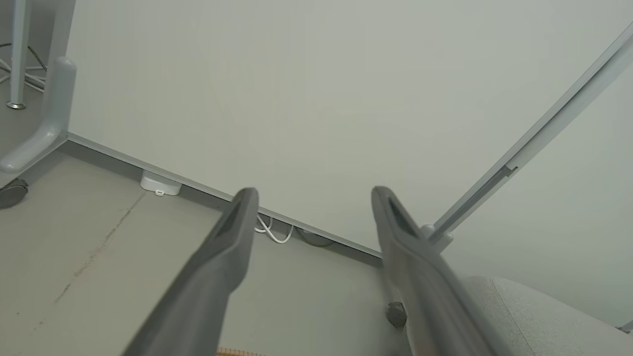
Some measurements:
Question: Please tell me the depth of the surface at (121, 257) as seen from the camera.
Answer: Roughly 61.1cm.

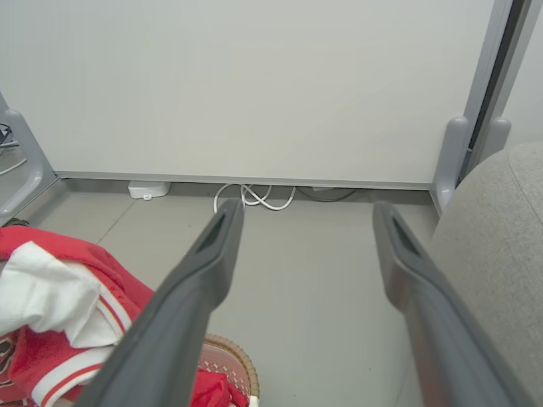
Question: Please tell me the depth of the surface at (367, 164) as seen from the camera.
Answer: Roughly 68.8cm.

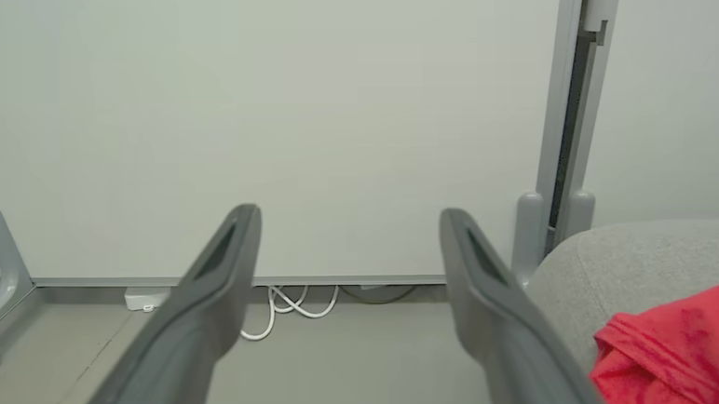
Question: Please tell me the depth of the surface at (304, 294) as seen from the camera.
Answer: Roughly 90.3cm.

